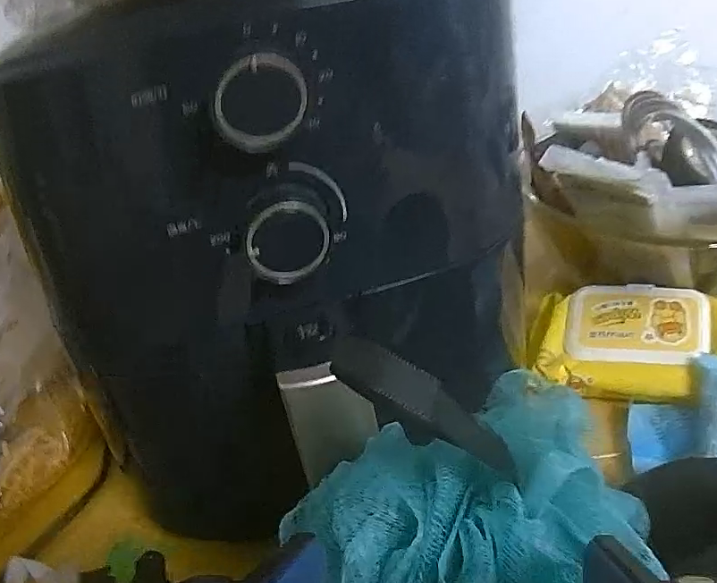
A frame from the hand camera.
Is point (530, 516) more than 10 cm from where the picture was taken?
(A) Yes (B) No
A
Taking depth into account, what's the distance between point (296, 14) and point (530, 516)?
(A) 11.4 cm (B) 20.6 cm
B
How far into the scene is point (207, 392), counting from the camera?
(A) 31.9 cm (B) 17.5 cm (C) 9.6 cm
A
Point (259, 426) or point (296, 14): which one is farther away from the camera?
(A) point (259, 426) (B) point (296, 14)
A
How far is point (678, 291) away from point (598, 211)?
(A) 5.3 cm (B) 8.4 cm
B
Is point (657, 442) or is point (678, 291) the farther one from the camera?
(A) point (657, 442) (B) point (678, 291)
B
